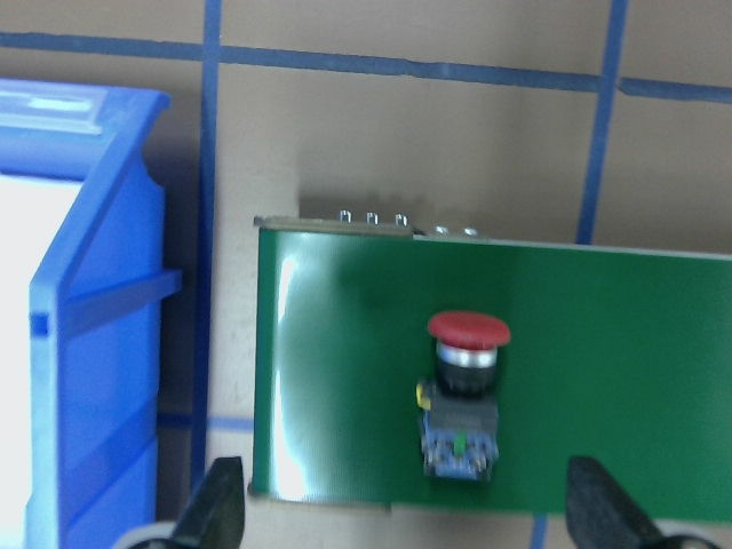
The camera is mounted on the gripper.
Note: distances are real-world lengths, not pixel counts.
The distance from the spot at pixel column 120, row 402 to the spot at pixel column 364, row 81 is 9.2 inches.
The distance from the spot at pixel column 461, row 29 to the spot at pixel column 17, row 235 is 11.4 inches.
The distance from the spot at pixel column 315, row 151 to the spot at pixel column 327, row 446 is 7.0 inches.
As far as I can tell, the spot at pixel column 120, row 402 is 11.6 inches from the camera.
